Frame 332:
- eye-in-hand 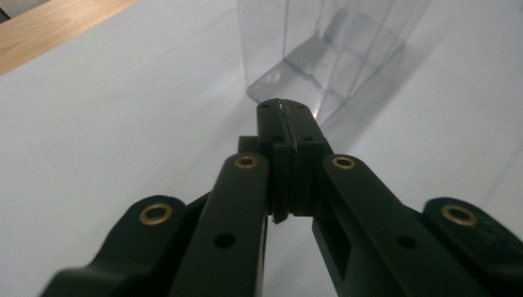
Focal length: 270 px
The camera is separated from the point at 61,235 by 15 centimetres.
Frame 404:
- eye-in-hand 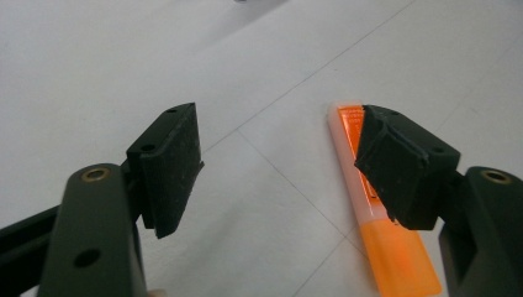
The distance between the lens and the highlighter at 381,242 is 13 centimetres.
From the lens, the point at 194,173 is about 11 centimetres away.
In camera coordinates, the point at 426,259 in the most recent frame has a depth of 13 centimetres.
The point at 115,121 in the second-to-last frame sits 18 centimetres from the camera.
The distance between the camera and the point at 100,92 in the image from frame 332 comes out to 19 centimetres.
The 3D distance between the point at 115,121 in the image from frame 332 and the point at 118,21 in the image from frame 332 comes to 10 centimetres.
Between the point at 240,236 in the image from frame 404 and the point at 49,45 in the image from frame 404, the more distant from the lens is the point at 49,45 in the image from frame 404.
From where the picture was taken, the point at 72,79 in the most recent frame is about 19 centimetres away.
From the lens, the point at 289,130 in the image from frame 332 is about 10 centimetres away.
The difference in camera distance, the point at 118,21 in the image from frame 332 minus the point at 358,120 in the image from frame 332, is 5 centimetres.
